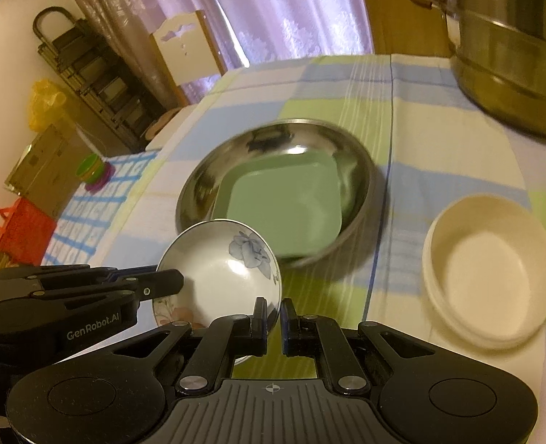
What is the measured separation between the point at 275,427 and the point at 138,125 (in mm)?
2346

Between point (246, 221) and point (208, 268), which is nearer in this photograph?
point (208, 268)

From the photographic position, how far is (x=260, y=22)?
1.222 meters

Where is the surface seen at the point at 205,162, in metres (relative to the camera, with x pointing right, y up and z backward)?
(-0.087, 0.078, -0.335)

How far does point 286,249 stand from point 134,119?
218.7cm

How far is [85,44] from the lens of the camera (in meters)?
1.365

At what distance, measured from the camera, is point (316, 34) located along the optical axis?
1.209 meters

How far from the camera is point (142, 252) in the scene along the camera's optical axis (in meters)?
0.324

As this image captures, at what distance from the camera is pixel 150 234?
1.109 feet

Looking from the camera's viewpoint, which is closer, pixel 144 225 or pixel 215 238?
pixel 215 238

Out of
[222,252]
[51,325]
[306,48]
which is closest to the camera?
[51,325]

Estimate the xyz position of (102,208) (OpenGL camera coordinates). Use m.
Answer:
(-0.727, 0.066, -0.991)

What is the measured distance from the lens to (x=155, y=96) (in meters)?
1.933

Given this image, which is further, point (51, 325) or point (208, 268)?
point (208, 268)

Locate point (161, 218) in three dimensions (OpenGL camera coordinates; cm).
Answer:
(-15.3, 0.5, -35.0)

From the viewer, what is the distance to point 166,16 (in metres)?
1.234

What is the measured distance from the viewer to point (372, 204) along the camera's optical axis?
10.25 inches

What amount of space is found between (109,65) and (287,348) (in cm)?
240.2

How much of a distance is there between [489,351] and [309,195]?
0.771 feet

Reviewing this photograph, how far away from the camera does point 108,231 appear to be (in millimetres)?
382

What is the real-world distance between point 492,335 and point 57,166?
1.703m

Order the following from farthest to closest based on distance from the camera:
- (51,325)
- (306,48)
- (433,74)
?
1. (306,48)
2. (433,74)
3. (51,325)

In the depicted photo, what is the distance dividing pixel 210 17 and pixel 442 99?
1428 millimetres
